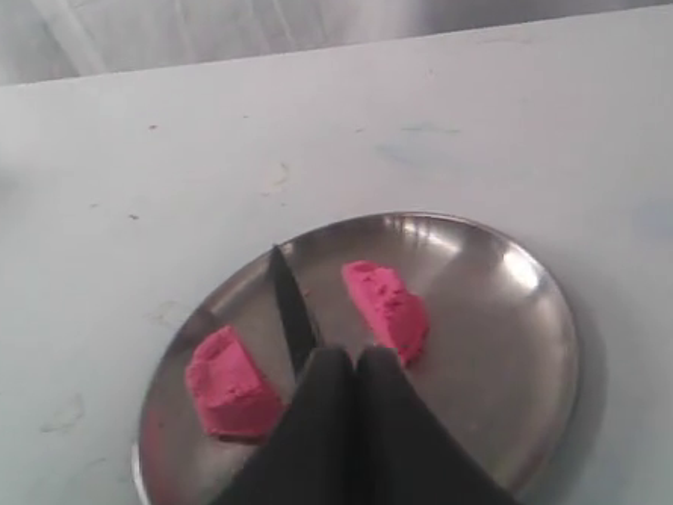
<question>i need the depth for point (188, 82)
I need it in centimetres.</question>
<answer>It's roughly 85.5 centimetres from the lens.</answer>
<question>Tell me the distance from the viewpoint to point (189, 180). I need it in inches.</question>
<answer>Depth: 27.0 inches.</answer>
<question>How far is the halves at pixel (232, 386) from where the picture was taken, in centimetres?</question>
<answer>43.8 centimetres from the camera.</answer>
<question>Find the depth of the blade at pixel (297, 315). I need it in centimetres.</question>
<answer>47.3 centimetres, roughly.</answer>
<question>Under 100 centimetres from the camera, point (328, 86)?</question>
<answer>Yep</answer>
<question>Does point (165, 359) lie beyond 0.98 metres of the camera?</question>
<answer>Nope</answer>
